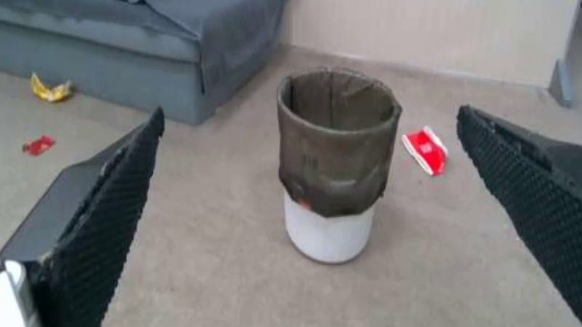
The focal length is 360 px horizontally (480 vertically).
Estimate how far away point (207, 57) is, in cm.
114.1
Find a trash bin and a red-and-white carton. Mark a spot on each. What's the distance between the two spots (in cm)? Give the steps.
Trash bin: pixel (334, 164), depth ≈ 71.0 cm
Red-and-white carton: pixel (427, 149), depth ≈ 112.7 cm
Offset across the image ≈ 35.5 cm
Depth offset = 112.7 − 71.0 = 41.7 cm
Straight-line distance = √(offset across the image² + depth offset²) = √(35.5² + 41.7²) = 54.8 cm
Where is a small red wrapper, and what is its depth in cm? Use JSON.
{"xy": [38, 144], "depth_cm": 109.2}
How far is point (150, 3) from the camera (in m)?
1.168
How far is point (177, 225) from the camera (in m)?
0.861
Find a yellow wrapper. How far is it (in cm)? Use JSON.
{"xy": [48, 90], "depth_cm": 135.5}
